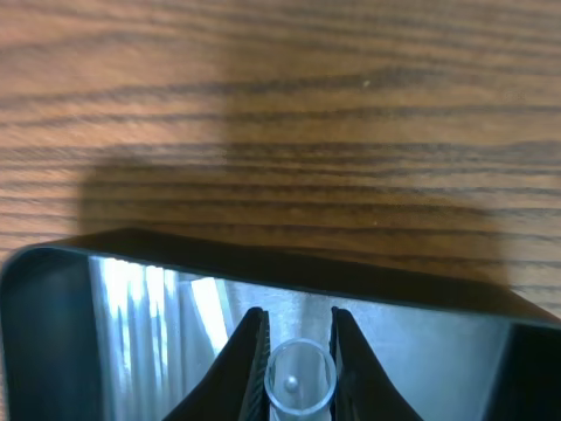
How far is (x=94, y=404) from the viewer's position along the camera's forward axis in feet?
0.544

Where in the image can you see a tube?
[302, 377]

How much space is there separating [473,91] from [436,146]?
0.88 inches

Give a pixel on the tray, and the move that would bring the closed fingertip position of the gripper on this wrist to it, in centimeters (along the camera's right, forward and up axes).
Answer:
(57,291), offset (-8.6, 4.4, 0.1)

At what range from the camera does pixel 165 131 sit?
0.149 meters

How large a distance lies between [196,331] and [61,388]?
0.174 ft

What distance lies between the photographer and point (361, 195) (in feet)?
0.464

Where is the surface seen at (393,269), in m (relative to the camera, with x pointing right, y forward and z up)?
(0.043, 0.144, -0.023)

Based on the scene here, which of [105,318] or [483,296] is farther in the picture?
[105,318]

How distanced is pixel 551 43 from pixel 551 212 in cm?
5.9

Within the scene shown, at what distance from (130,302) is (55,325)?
0.089ft

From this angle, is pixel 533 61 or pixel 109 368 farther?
pixel 109 368

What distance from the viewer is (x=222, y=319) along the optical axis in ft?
0.518

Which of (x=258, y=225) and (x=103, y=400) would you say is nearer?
(x=258, y=225)

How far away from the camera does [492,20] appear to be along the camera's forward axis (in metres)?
0.125

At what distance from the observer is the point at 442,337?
0.148 meters

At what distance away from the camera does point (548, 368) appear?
0.121 meters

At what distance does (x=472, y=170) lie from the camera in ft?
0.440

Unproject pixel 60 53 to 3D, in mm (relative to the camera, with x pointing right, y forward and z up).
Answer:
(-85, 152, 61)
